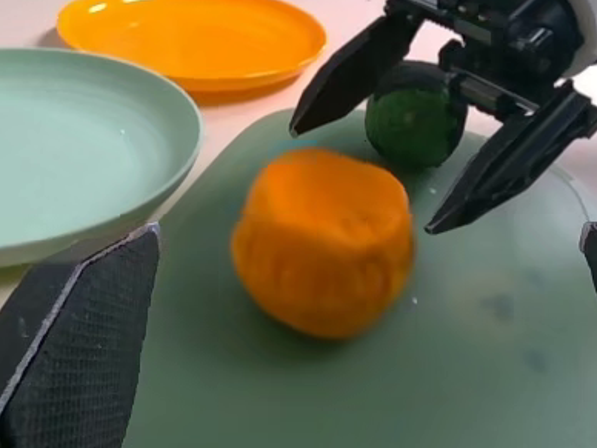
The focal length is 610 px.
How wide is the orange-yellow fruit, for grasping purposes?
[A] 0.098 m [B] 0.066 m [C] 0.030 m [D] 0.044 m
Answer: B
How far is the orange-yellow fruit from me, looking through this camera?
[A] 0.211 m [B] 0.346 m
Answer: A
